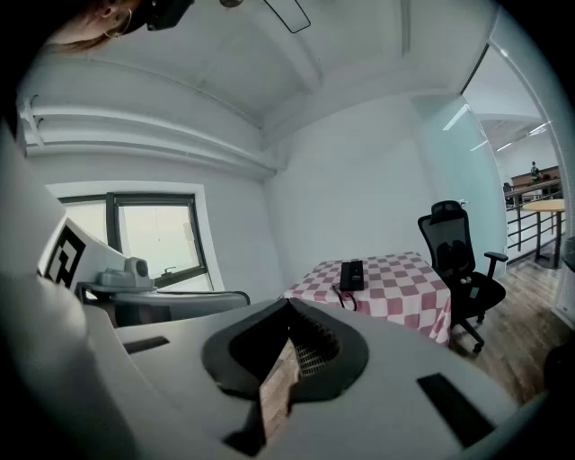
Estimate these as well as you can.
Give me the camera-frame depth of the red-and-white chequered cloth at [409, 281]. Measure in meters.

around 0.437 meters

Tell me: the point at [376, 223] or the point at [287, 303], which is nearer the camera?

the point at [287, 303]

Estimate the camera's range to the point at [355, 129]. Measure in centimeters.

around 99.7 centimeters

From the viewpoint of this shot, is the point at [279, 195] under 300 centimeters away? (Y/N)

Y

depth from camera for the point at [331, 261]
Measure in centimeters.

around 98.1 centimeters

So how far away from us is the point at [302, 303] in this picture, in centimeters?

around 10.0 centimeters

